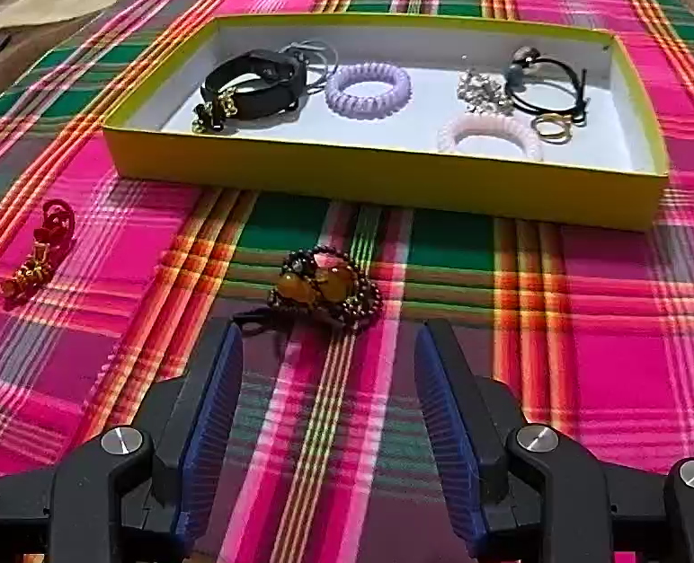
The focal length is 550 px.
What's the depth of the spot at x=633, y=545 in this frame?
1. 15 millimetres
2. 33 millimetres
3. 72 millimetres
3

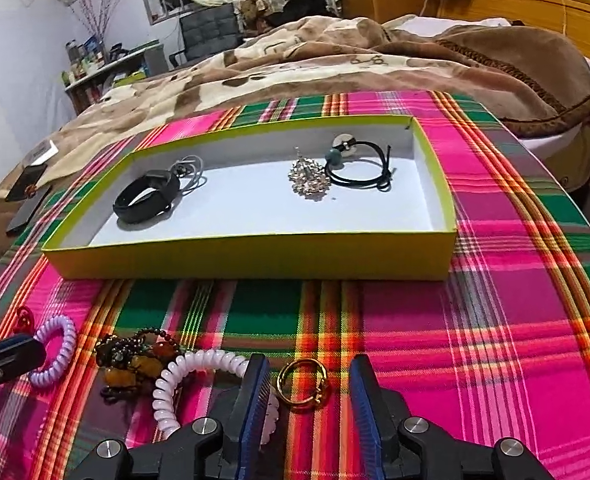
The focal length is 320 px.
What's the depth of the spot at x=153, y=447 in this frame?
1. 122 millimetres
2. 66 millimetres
2

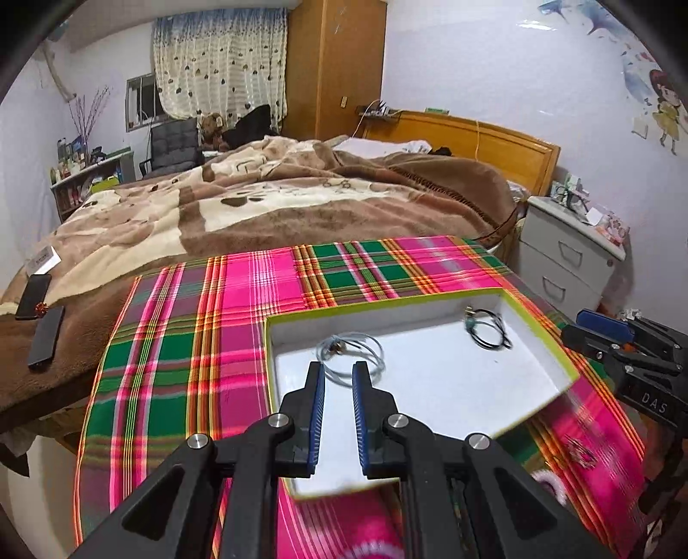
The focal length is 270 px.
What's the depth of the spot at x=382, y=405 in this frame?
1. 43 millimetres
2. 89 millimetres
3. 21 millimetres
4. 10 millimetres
2

